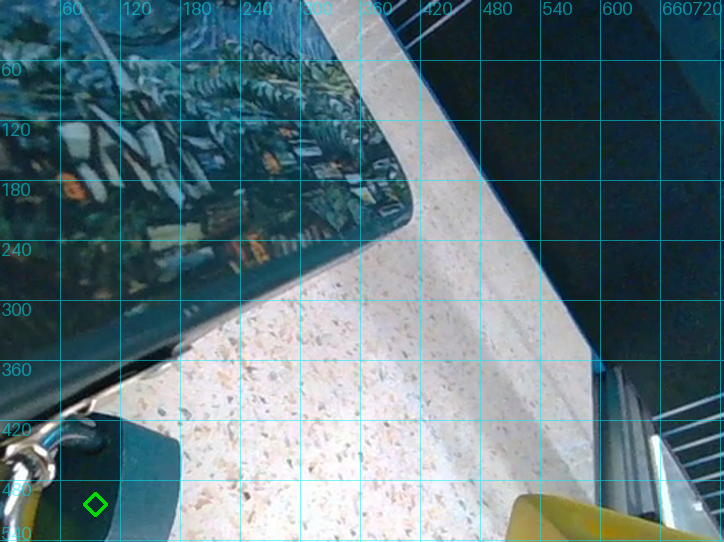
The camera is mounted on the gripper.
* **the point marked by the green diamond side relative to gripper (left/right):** left
